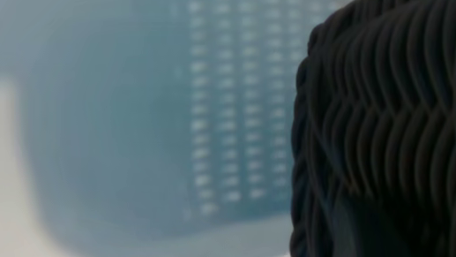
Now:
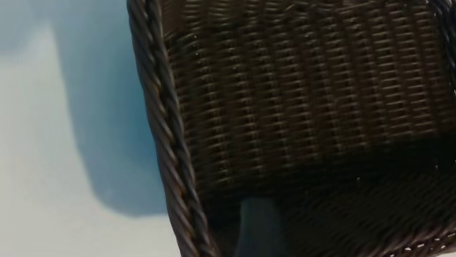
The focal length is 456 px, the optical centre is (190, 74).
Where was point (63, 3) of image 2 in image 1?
[169, 9]
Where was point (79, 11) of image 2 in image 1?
[190, 28]
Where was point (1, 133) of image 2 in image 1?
[20, 216]
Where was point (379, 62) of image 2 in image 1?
out of view
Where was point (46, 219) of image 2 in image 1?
out of view
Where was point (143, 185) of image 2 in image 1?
out of view
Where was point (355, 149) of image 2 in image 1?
out of view
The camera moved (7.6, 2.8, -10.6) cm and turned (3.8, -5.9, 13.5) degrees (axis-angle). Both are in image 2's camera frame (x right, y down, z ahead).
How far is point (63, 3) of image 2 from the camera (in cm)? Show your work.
Same point in image 1: (169, 9)
Lens distortion: small
With the camera's turn undone = (169, 9) rotated by (-3.8, 5.9, -13.5) degrees = (205, 41)
Disparity in x = 205 - 63 = 142 px
Pixels from centre = 205 - 190 = 15 px
Depth = (focal length * move right - pixels from centre * move ahead) / disparity = (456 * 7.6 - 15 * (-10.6)) / 142 = (3465.6 - (-159)) / 142 = 3624.6 / 142 = 25.5 cm
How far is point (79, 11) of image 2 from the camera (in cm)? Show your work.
Same point in image 1: (190, 28)
Lens distortion: small
With the camera's turn undone = (190, 28) rotated by (-3.8, 5.9, -13.5) degrees = (229, 54)
Disparity in x = 229 - 79 = 150 px
Pixels from centre = 229 - 190 = 39 px
Depth = (focal length * move right - pixels from centre * move ahead) / disparity = (456 * 7.6 - 39 * (-10.6)) / 150 = (3465.6 - (-413.4)) / 150 = 3879 / 150 = 25.9 cm
